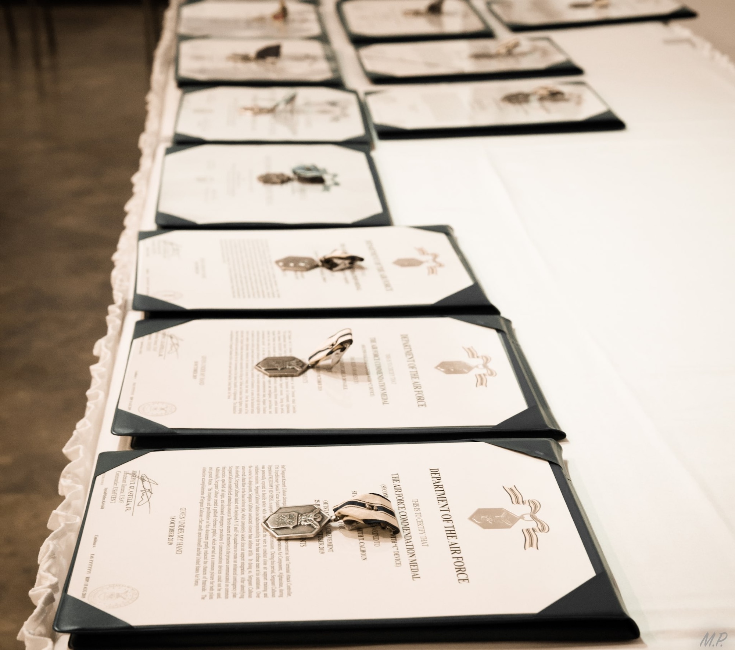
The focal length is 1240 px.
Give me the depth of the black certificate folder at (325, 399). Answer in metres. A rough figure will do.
From where the picture was taken, the black certificate folder at (325, 399) is about 0.82 m away.
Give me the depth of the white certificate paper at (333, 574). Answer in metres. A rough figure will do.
From where the picture was taken, the white certificate paper at (333, 574) is about 0.69 m away.
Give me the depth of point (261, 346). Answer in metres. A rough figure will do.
From where the picture was taken, point (261, 346) is about 0.87 m away.
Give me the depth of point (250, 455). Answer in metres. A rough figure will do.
From where the picture was taken, point (250, 455) is about 0.77 m away.
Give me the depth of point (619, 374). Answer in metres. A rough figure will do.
From where the picture was taken, point (619, 374) is about 0.90 m away.
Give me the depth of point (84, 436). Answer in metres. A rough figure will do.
From where the picture was taken, point (84, 436) is about 0.80 m away.
